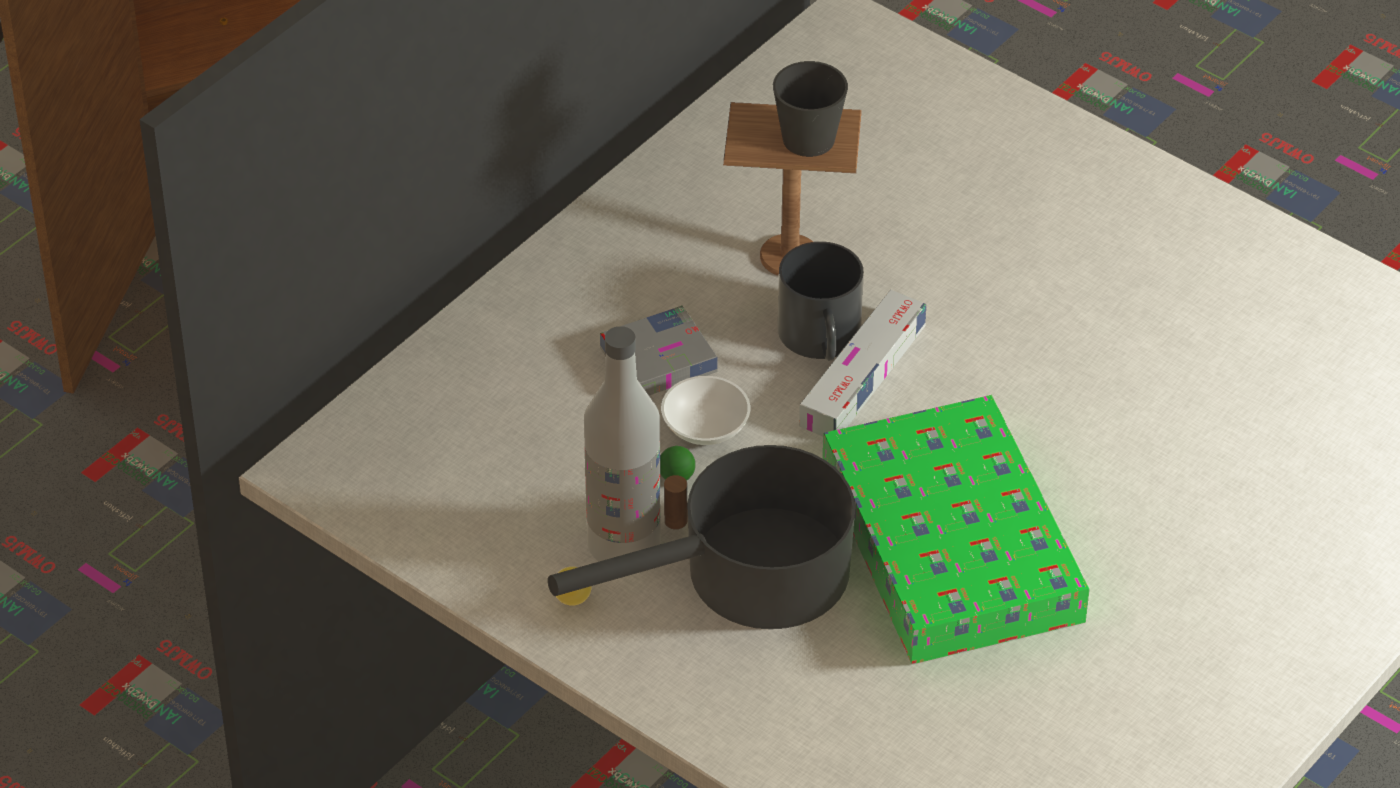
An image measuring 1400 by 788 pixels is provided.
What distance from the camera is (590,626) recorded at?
3900 mm

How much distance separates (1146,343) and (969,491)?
34.3cm

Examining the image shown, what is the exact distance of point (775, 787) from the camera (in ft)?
12.329

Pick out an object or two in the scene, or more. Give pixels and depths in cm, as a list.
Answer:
- bottle (621, 457): 383.2 cm
- bowl (705, 409): 410.5 cm

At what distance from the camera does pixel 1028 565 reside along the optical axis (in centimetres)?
388.6

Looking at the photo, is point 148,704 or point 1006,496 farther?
point 148,704

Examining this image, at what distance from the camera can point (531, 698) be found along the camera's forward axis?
4.812 metres

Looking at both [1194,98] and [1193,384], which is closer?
[1193,384]

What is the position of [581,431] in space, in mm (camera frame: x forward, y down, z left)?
(4088, 40, 126)

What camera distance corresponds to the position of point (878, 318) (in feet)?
13.635

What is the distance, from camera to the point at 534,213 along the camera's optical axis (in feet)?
14.365

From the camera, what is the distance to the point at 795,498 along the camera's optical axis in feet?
13.089

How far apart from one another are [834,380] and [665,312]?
0.213 m

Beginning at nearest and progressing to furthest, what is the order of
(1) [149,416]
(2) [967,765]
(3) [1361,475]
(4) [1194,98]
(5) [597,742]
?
1. (2) [967,765]
2. (3) [1361,475]
3. (5) [597,742]
4. (1) [149,416]
5. (4) [1194,98]

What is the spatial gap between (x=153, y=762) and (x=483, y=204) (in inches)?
36.18

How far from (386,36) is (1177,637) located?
1018mm

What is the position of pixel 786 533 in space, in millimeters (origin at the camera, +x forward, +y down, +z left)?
(3982, 145, -90)

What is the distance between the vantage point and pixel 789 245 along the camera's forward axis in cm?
424.4
